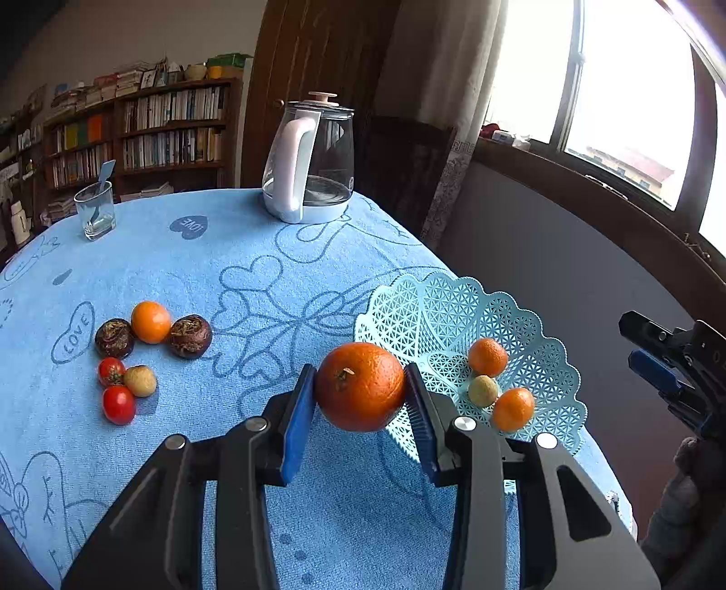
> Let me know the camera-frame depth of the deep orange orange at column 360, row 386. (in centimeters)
Roughly 10.1 cm.
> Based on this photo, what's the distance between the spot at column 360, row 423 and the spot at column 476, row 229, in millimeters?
Roughly 1014 mm.
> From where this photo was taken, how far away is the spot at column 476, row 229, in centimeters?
Roughly 96.2 cm.
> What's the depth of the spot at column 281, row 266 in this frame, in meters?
Roughly 0.309 m.
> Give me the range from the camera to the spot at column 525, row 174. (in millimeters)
Roughly 710 mm.
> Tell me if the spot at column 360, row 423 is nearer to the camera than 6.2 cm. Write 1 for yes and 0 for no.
0
